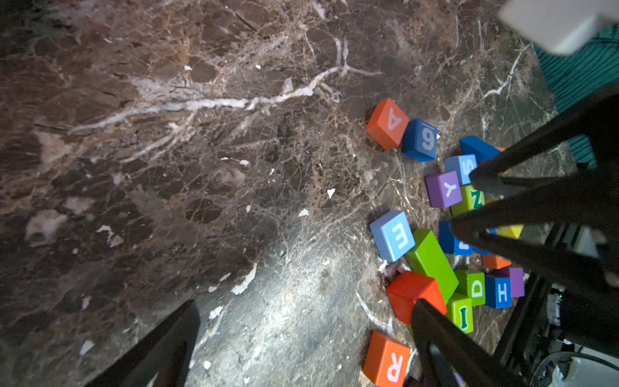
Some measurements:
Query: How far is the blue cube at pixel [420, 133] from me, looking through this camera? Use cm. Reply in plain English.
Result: The blue cube at pixel [420, 133] has a depth from the camera of 20.1 cm.
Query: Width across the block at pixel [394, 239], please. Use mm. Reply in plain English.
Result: The width across the block at pixel [394, 239] works out to 32 mm.
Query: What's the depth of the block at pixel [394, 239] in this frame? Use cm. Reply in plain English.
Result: Measured from the camera, the block at pixel [394, 239] is 17.6 cm away.
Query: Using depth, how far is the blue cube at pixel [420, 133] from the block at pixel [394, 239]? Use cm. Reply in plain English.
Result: A string stretched from the blue cube at pixel [420, 133] to the block at pixel [394, 239] would measure 9.6 cm.
